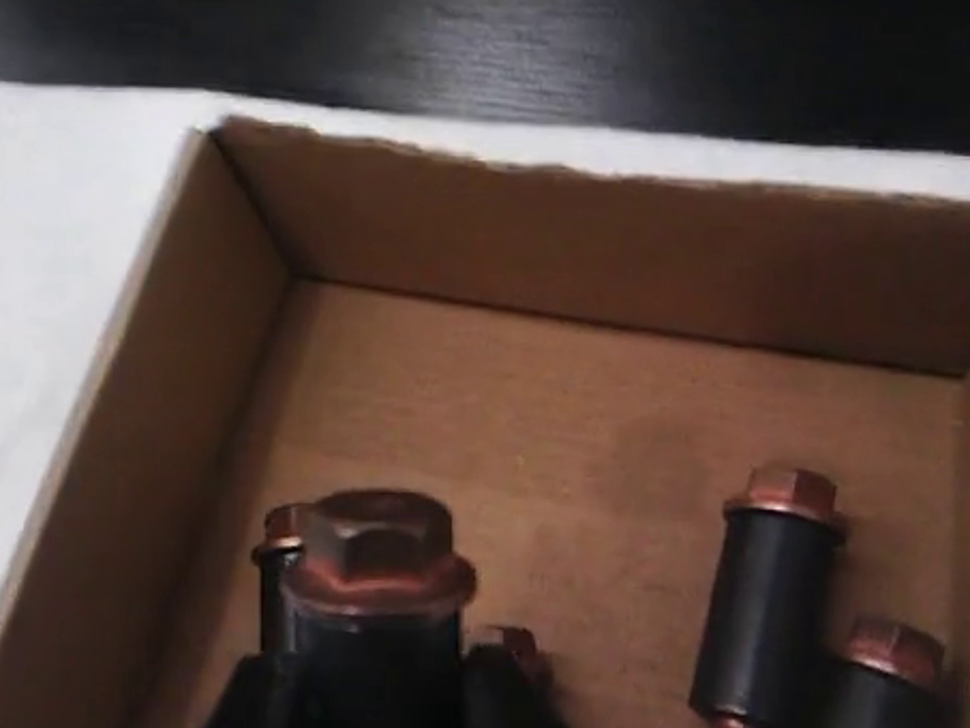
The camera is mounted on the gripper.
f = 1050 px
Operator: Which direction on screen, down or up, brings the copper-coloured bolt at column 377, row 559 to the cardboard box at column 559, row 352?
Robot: up
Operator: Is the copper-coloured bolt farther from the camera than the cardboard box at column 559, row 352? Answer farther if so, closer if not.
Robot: closer
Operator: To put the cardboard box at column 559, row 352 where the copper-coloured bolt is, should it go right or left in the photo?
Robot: left
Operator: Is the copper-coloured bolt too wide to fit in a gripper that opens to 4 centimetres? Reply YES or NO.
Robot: NO
